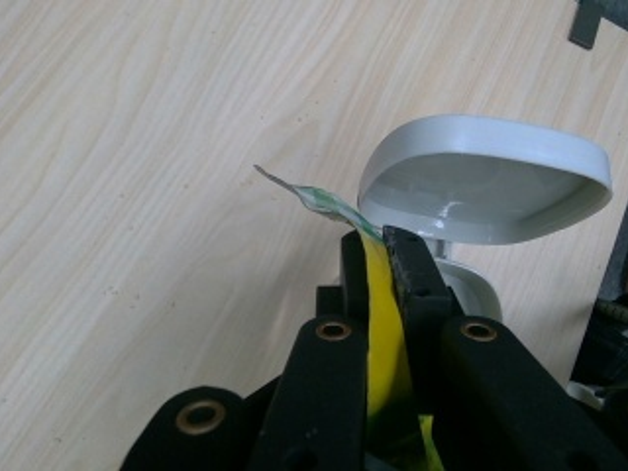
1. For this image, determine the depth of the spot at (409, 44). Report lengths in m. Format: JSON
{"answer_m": 0.32}
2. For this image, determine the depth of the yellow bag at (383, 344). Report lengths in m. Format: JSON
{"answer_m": 0.08}
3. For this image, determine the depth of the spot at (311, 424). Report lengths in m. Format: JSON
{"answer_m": 0.05}
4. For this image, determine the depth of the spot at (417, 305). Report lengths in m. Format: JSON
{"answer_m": 0.08}
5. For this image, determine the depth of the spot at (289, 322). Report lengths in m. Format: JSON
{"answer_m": 0.27}
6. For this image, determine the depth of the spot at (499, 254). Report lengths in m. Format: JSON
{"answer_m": 0.29}
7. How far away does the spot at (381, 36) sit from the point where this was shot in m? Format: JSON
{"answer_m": 0.32}
